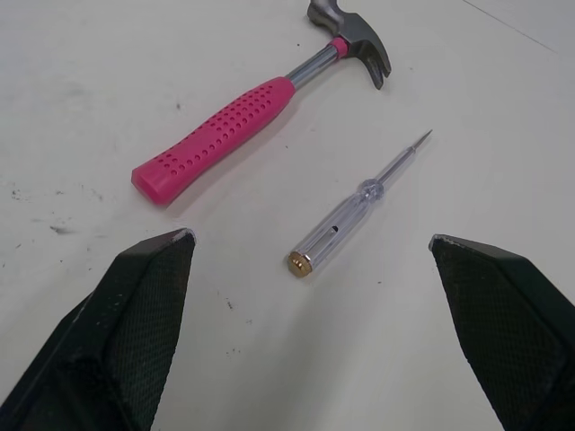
Q: what is distance of pixel <359, 94> to the camera
I need it in cm. Roughly is fine.
A: It's roughly 22cm from the lens.
Q: Let me check the distance from pixel <127, 314> to pixel <242, 133>. I need it in cm. Roughly is fine.
A: ~14cm
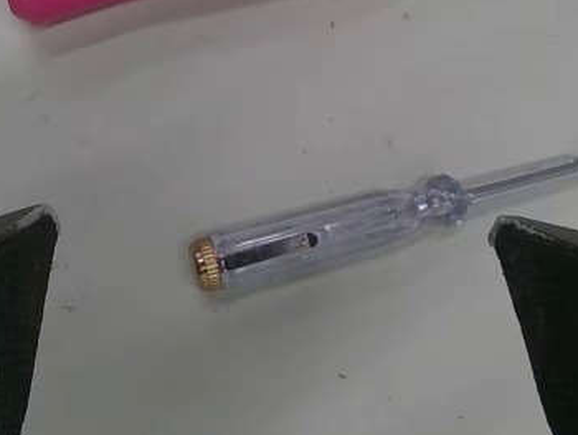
Q: what is distance of pixel <238, 222> to the camera
I need it in cm. Roughly is fine.
A: It's roughly 16cm from the lens.
Q: Let me check the distance from pixel <276, 124> to pixel <355, 422>. I need it in cm. Roughly is fine.
A: ~7cm
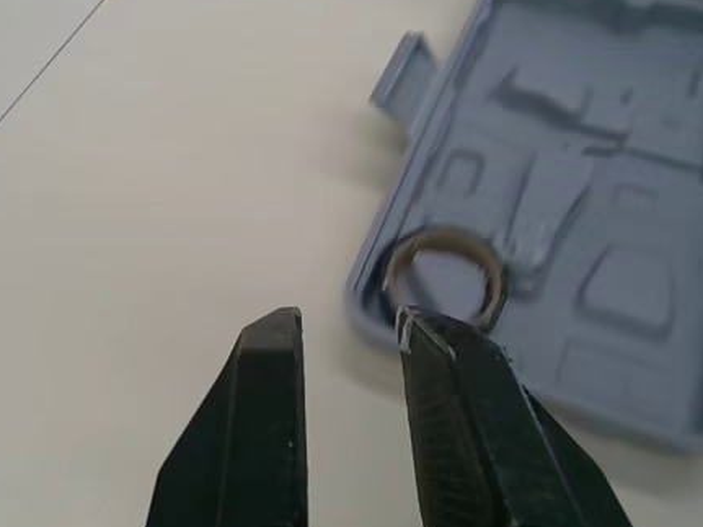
Q: what is distance of pixel <514, 286> to the camera
I need it in cm. Roughly is fine.
A: It's roughly 22cm from the lens.
Q: Let me check the distance from pixel <18, 92> to pixel <380, 72>. I need it in cm. Roughly is fine.
A: ~17cm
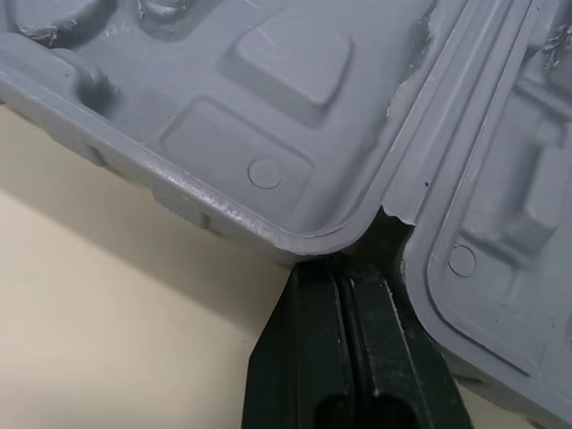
Q: what is distance of pixel <233, 208> to the camera
I need it in cm. Roughly is fine.
A: It's roughly 7cm from the lens.
Q: Let me check the distance from pixel <562, 12> to pixel <486, 227>. I need it in cm. Roughly is fine.
A: ~7cm
